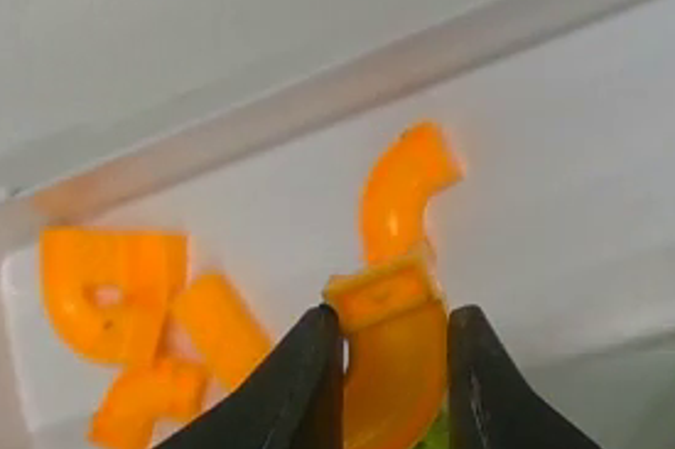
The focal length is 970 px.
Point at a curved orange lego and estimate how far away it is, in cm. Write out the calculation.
Position in the image: (418, 165)
Edges: (369, 174), (427, 207)
Span in the image = sqrt((427 - 369)^2 + (207 - 174)^2) = 67 px
Physical span ≈ 1.7 cm
Depth = focal length * physical span / span in the image = 970 * 1.7 / 67 = 24.6 cm
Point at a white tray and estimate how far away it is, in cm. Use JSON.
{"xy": [609, 226], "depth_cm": 23.7}
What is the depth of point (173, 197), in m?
0.288
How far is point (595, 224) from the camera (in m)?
0.239
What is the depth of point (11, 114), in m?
0.321
